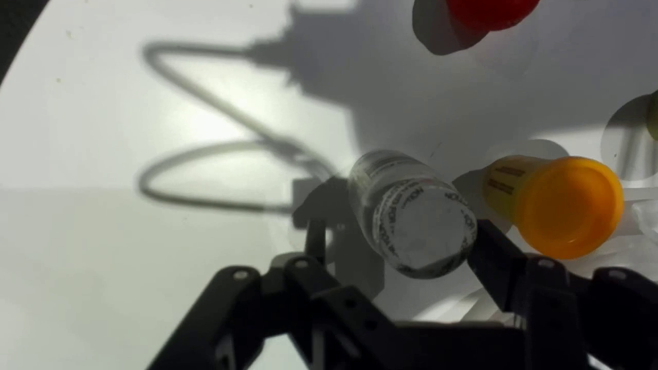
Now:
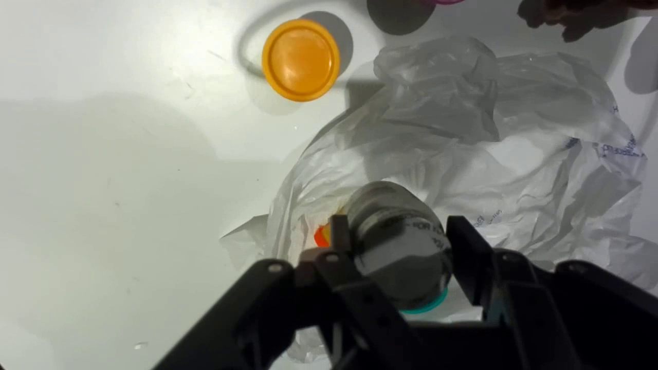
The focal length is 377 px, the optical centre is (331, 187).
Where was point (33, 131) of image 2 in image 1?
[153, 233]
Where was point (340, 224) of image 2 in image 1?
on the gripper
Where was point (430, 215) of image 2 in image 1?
moved
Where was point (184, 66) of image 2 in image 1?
hidden
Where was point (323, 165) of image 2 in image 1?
hidden
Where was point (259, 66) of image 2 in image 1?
hidden
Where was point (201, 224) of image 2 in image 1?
out of view
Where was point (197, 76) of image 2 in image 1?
hidden
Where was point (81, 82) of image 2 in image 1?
[239, 183]
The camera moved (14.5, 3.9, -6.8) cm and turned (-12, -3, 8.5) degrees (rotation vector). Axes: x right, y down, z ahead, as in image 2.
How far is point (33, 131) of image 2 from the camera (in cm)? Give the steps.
In image 1: (153, 233)
Lens distortion: small
Without the rotation = (153, 233) rotated by (12, 3, -8.5) degrees = (181, 177)
Shift in x = 181 - 33 = 148 px
Pixels from centre = 181 - 331 = -150 px
Depth = (focal length · move right - pixels from centre · move ahead) / shift = (377 · 14.5 - (-150) · (-6.8)) / 148 = (5466.5 - 1020) / 148 = 4446.5 / 148 = 30.0 cm
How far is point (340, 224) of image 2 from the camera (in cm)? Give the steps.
In image 1: it moves with the camera, so can't triangulate
Depth ≈ 15.4 cm
